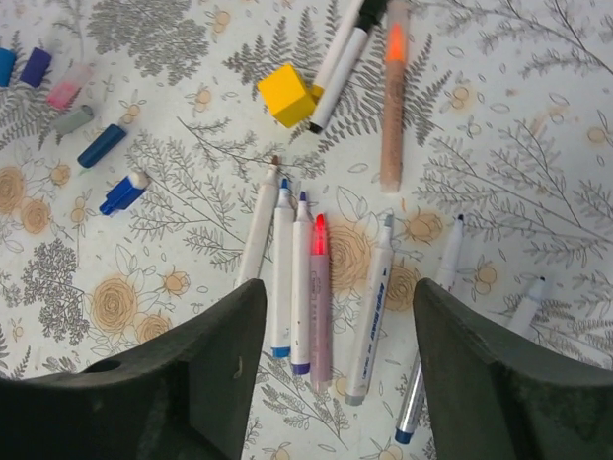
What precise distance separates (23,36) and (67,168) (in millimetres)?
135

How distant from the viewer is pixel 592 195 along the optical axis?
0.722ft

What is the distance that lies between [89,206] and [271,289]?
166 millimetres

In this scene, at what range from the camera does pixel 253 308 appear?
0.422ft

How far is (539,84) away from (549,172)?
0.052 metres

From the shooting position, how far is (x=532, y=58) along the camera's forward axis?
23.9 centimetres

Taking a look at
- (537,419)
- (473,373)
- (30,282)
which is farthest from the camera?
(30,282)

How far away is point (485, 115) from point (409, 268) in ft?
0.332

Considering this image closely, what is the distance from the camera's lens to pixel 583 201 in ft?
0.726

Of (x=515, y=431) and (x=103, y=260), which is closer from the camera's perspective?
(x=515, y=431)

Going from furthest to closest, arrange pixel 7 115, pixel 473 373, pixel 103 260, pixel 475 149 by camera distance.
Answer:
pixel 7 115, pixel 103 260, pixel 475 149, pixel 473 373

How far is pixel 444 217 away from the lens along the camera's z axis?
0.246m

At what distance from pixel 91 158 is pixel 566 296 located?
335 mm

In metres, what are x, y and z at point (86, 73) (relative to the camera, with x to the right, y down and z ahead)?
(-0.175, -0.125, 0.357)

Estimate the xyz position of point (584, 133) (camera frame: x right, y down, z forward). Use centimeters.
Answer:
(15.5, -5.4, 22.5)

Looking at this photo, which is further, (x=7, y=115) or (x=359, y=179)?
(x=7, y=115)

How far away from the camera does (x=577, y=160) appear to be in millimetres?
225

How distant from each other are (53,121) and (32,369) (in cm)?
19.6

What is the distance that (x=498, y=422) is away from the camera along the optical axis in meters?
0.067

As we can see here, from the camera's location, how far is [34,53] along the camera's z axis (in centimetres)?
36.5

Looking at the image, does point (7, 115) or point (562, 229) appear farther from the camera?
point (7, 115)

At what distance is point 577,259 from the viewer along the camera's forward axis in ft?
0.718

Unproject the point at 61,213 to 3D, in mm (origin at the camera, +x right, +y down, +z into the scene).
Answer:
(-190, -13, 348)
